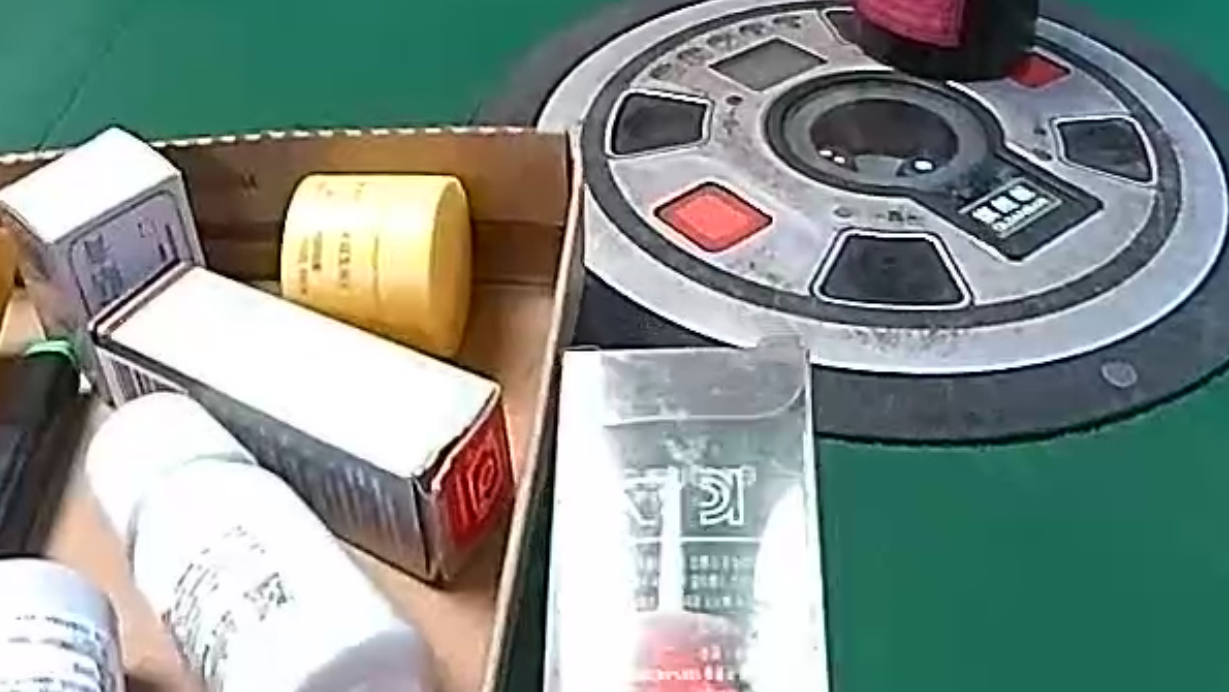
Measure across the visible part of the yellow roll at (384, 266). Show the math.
Physical span ≈ 4.0 cm
Opposite edges: (277, 266), (471, 266)
Span in the image = 471 - 277 = 194 px
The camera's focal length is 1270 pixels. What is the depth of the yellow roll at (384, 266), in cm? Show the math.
Distance = focal length * physical span / span in the image = 1270 * 4.0 / 194 = 26.2 cm
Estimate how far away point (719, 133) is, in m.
0.345
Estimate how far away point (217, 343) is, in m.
0.240
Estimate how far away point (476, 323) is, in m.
0.284
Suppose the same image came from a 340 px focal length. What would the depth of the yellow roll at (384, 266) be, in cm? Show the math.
Distance = focal length * physical span / span in the image = 340 * 4.0 / 194 = 7.0 cm
